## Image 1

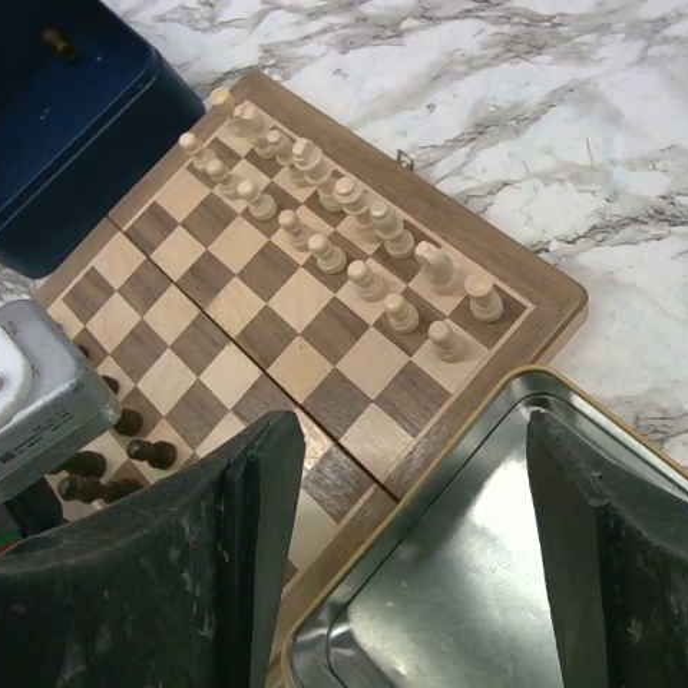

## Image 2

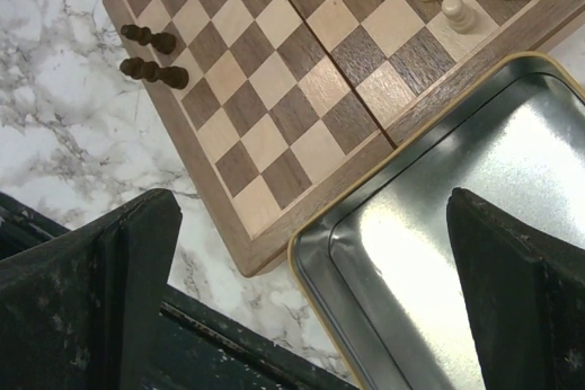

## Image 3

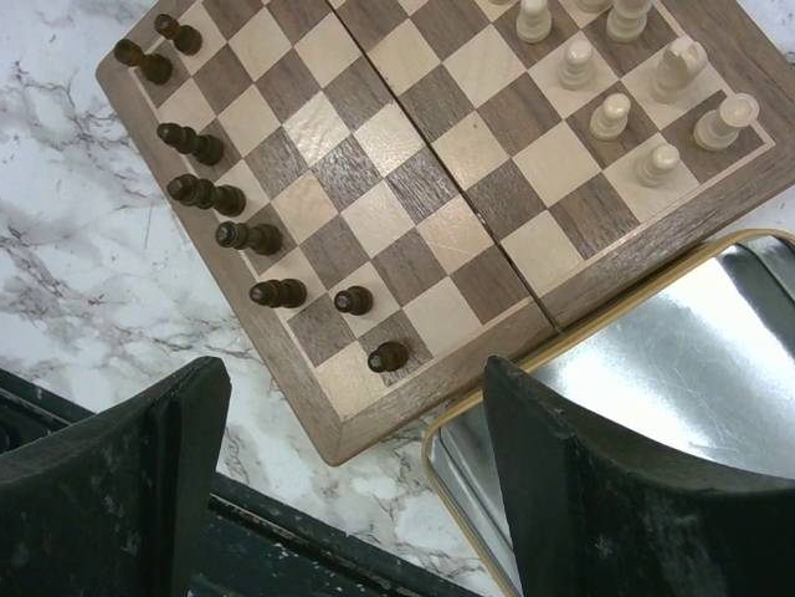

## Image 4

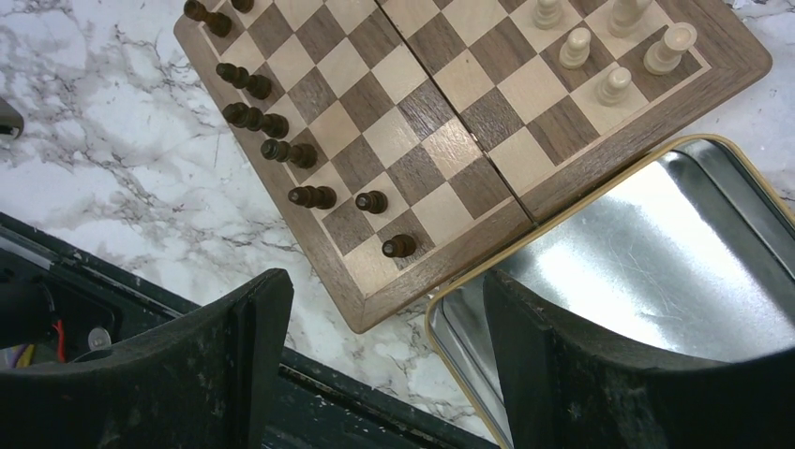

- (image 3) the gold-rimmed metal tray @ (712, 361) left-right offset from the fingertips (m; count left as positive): -0.17
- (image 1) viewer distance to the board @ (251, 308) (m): 0.36
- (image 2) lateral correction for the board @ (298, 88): left
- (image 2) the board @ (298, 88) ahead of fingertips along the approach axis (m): 0.15
